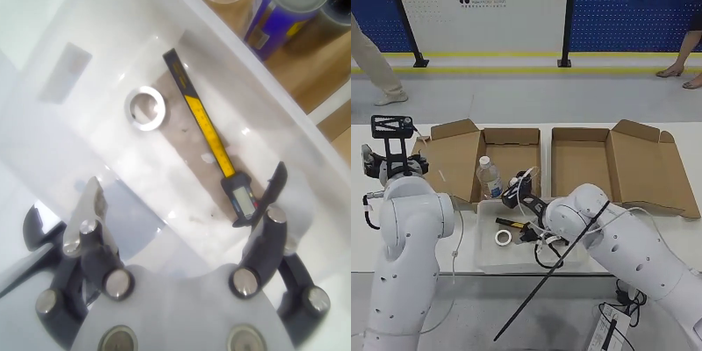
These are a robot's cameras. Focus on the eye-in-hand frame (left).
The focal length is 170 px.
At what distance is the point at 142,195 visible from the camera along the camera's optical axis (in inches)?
9.54

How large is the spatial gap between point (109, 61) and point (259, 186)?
0.25 m

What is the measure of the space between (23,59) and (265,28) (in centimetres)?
30.2

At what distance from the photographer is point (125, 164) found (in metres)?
0.23

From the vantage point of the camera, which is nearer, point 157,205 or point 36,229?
point 157,205

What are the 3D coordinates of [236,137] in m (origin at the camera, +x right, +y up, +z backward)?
(0.075, 0.047, -0.202)

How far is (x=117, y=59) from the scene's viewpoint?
0.20 meters

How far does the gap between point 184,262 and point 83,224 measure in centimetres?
21.0

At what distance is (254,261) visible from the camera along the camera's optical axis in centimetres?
6.5

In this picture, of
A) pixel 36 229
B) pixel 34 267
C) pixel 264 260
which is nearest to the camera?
pixel 264 260

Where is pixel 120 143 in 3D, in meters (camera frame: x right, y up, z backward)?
(-0.075, 0.043, -0.227)

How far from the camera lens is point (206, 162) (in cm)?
21.5

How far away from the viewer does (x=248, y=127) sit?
196mm

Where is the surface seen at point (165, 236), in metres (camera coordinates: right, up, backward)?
(-0.016, -0.092, -0.254)

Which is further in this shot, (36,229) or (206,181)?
(36,229)

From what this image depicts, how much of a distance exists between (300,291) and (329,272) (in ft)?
0.89

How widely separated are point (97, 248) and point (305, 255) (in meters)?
0.29

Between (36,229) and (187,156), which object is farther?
(36,229)

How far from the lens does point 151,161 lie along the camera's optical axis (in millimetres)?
227

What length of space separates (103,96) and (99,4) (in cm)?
11.0

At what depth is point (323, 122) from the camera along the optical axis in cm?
17.2

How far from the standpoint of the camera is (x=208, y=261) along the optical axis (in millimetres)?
256

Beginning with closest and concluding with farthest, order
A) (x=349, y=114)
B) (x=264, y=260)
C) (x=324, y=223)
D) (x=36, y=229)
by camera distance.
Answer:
(x=264, y=260) < (x=349, y=114) < (x=324, y=223) < (x=36, y=229)
